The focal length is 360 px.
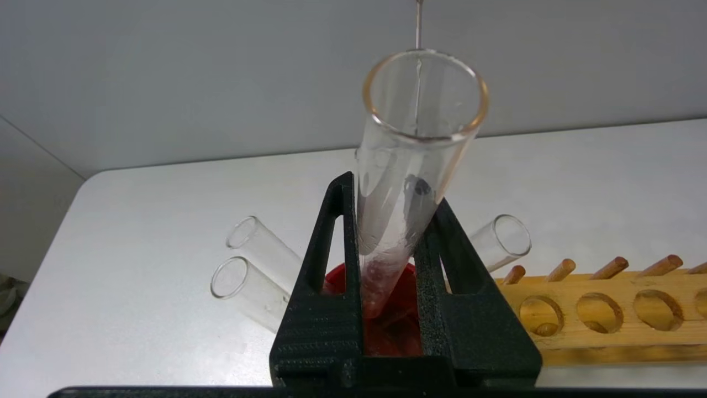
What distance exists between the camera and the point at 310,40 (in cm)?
28.1

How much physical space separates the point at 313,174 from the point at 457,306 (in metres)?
0.309

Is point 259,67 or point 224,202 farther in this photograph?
point 224,202

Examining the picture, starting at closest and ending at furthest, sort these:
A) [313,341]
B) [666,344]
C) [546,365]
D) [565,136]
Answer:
1. [313,341]
2. [666,344]
3. [546,365]
4. [565,136]

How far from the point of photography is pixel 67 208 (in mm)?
489

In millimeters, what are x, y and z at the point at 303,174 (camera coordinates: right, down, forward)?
(-49, -23, 378)

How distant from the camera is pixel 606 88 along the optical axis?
0.322 metres

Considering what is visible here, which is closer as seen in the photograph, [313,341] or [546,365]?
[313,341]

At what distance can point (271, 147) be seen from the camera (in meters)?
0.387

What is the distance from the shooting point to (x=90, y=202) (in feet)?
1.311

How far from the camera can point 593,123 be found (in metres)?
0.357

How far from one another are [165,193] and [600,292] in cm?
39.9

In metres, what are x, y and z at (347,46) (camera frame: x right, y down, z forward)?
(-0.002, -0.120, 0.286)

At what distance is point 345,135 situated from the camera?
14.63 inches

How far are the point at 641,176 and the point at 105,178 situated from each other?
56.2 centimetres

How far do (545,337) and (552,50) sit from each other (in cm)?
22.7

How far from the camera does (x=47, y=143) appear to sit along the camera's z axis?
0.380 meters

